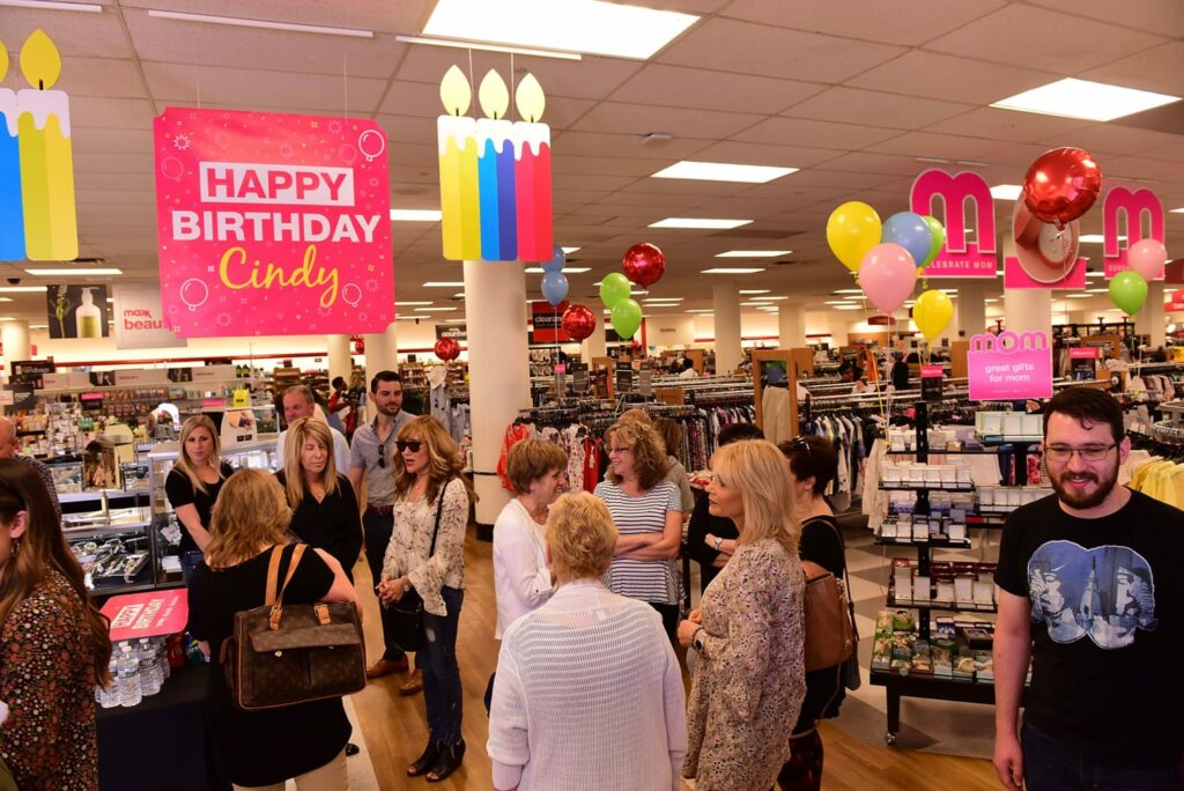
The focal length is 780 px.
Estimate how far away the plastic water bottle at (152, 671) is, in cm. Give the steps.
Edge pixels: (150, 637), (155, 694)
Real span: about 19.7 cm
Span in the image = sqrt((155 - 150)^2 + (694 - 637)^2) = 57 px
Depth = focal length * real span / span in the image = 780 * 19.7 / 57 = 269.6 cm
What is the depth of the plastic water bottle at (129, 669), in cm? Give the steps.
Edge pixels: (127, 640), (130, 706)
Real span: about 22.0 cm
Span in the image = sqrt((130 - 127)^2 + (706 - 640)^2) = 66 px
Depth = focal length * real span / span in the image = 780 * 22.0 / 66 = 260.0 cm
